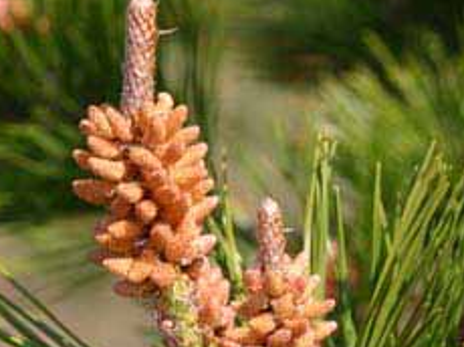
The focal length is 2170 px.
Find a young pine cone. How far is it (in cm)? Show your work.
Location: (146, 174)
Endpoints: (134, 1), (154, 295)
Size in the image = √((154 - 134)² + (295 - 1)²) = 295 px
Actual size ≈ 6.2 cm
Depth = focal length · actual size / size in the image = 2170 · 6.2 / 295 = 45.6 cm
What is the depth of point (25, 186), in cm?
65.7
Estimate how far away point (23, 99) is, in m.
0.651
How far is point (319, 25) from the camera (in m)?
0.761
